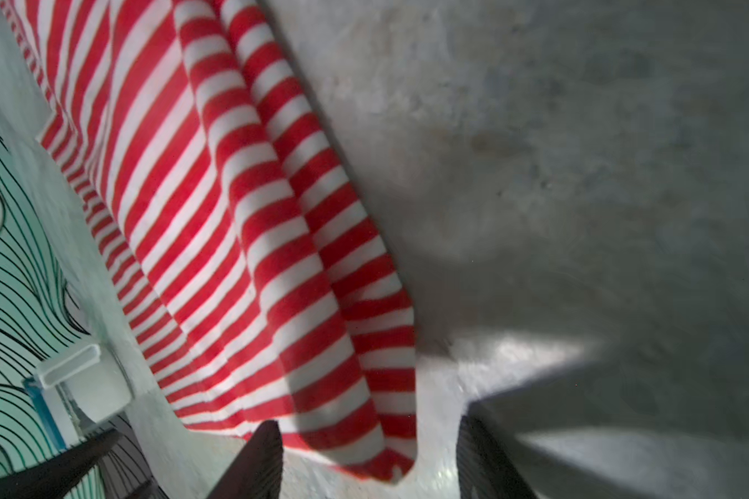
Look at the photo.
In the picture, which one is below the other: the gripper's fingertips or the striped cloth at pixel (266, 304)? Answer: the gripper's fingertips
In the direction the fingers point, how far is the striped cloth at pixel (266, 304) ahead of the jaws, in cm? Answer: 1.3
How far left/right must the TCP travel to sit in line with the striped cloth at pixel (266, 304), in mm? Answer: 24 to the left
